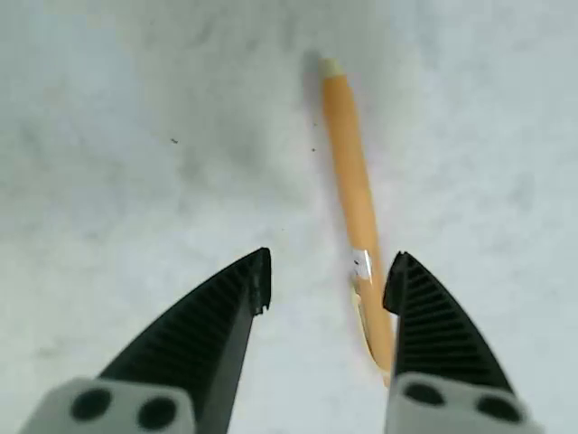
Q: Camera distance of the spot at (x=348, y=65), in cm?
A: approximately 15.4 cm
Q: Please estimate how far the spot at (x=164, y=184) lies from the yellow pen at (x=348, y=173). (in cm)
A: approximately 7.1 cm
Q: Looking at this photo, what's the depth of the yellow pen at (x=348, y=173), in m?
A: approximately 0.160 m
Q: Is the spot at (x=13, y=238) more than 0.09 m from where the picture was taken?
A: yes
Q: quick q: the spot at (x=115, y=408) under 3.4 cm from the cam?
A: no
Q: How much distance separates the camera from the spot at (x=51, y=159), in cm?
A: approximately 14.7 cm
